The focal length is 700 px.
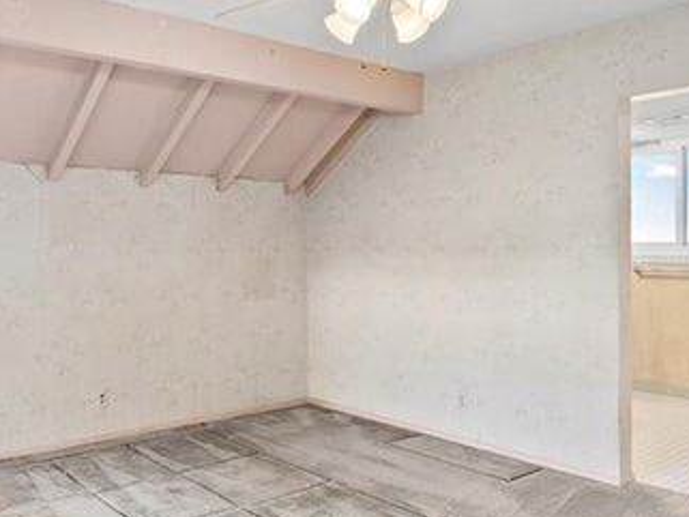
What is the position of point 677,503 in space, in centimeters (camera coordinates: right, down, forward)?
(168, 125, 378)

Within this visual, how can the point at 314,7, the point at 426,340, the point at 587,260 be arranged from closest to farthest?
the point at 314,7 < the point at 587,260 < the point at 426,340

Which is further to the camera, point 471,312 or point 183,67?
point 471,312

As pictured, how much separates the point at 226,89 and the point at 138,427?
2436mm

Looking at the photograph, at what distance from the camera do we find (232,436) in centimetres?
480

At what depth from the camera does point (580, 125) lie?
4163 millimetres

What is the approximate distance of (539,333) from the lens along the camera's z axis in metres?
4.38

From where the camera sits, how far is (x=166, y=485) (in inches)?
149

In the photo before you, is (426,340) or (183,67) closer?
(183,67)

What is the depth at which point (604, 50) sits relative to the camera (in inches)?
159

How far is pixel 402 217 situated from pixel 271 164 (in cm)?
110

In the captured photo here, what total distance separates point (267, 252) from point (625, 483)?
9.80 ft

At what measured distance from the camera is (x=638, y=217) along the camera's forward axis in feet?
21.6

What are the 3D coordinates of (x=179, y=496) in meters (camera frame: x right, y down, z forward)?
(-0.88, 1.26, 3.63)

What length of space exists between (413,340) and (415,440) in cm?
71

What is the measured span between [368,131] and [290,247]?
117cm

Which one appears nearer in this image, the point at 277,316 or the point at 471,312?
the point at 471,312

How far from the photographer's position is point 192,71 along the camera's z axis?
12.2ft

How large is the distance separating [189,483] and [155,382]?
4.13 ft

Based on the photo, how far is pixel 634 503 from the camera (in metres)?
3.77

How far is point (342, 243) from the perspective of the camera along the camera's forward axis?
18.4 ft

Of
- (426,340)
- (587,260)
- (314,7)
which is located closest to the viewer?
(314,7)

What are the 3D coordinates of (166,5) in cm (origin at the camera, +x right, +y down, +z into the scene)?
(-90, -128, 342)
